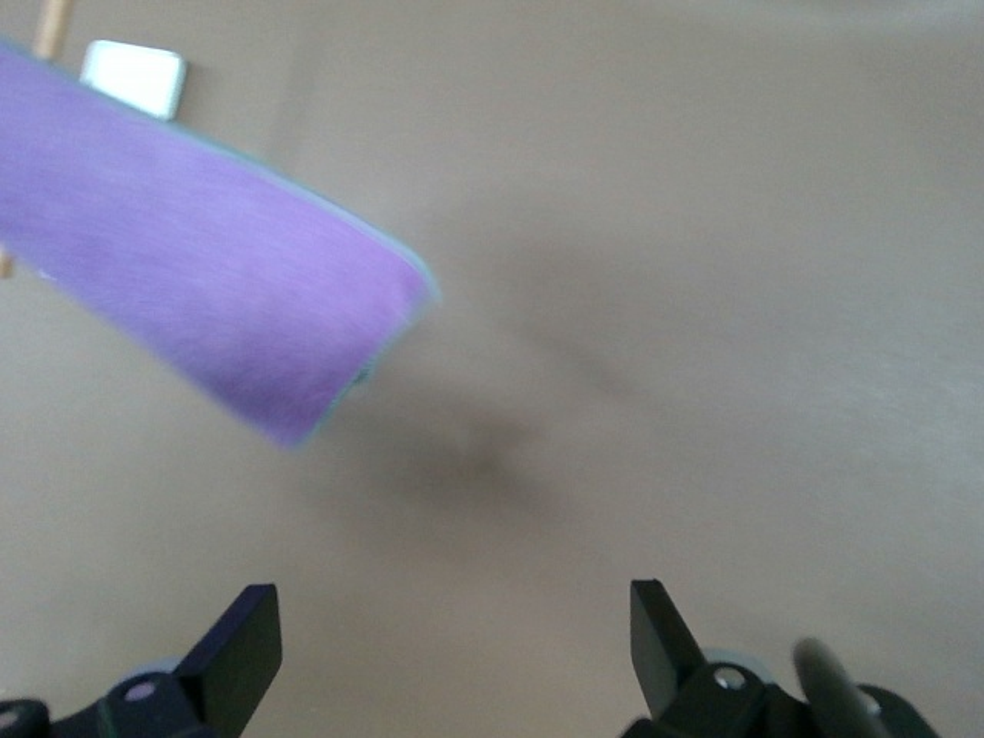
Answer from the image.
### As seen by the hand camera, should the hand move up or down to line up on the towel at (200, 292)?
Up

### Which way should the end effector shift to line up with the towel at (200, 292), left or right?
Left

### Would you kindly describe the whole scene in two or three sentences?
A purple cloth with a blue-green edge extends in from the left over a plain beige-grey surface. Behind it, near the top left, are a pale, rounded-cornered object and part of a light brown rod. Two dark gripper fingers are visible at the bottom, and soft shadows fall across the middle of the surface.

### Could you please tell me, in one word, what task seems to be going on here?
Manipulation

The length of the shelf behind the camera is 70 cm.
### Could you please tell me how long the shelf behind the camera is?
The shelf behind the camera is 70 cm long.

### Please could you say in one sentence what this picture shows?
It shows a purple cloth with blue-green edging above a beige-grey surface, with two black gripper fingers at the bottom of the view.

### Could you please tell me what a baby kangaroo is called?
A baby kangaroo is called a joey.

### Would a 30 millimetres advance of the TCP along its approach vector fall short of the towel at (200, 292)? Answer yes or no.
Yes

